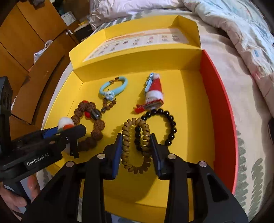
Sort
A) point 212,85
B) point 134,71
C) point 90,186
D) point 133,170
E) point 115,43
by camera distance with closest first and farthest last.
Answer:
point 90,186 → point 133,170 → point 212,85 → point 134,71 → point 115,43

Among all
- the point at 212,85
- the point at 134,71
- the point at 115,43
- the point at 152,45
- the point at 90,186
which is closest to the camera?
the point at 90,186

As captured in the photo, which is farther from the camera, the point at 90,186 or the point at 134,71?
the point at 134,71

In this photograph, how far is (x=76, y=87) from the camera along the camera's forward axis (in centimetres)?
26.7

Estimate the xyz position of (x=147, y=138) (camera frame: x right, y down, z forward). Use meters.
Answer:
(0.014, 0.031, 0.117)

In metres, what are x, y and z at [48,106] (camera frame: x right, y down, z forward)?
(-0.338, -0.013, 0.314)

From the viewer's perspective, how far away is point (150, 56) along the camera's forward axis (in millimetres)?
190

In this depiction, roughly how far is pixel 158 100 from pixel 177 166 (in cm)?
9.9

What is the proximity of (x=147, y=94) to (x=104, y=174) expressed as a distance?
4.90 inches

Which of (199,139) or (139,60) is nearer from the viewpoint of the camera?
(199,139)

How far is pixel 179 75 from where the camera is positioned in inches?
7.51

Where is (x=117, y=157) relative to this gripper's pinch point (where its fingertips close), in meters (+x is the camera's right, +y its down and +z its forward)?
(-0.016, 0.003, -0.048)

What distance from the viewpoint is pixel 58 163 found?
0.554ft

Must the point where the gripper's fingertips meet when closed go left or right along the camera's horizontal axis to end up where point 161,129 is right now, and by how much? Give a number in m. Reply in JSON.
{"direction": "right", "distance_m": 0.037}

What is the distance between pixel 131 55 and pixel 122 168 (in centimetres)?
20.5

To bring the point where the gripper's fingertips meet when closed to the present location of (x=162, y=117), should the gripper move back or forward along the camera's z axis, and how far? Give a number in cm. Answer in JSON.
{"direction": "forward", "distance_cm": 2.8}

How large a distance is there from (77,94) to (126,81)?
162 millimetres

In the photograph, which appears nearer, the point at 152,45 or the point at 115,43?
the point at 152,45

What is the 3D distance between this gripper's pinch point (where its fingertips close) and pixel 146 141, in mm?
17

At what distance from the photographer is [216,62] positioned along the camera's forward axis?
0.178 metres

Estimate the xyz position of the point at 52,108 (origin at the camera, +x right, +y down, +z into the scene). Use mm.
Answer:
(-197, -5, 194)

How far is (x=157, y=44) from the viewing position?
0.187 meters

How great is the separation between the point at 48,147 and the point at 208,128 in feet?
0.638

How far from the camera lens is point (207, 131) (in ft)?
0.415

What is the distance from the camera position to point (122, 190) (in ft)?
0.392

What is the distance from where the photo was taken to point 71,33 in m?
0.981

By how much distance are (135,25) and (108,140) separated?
415 mm
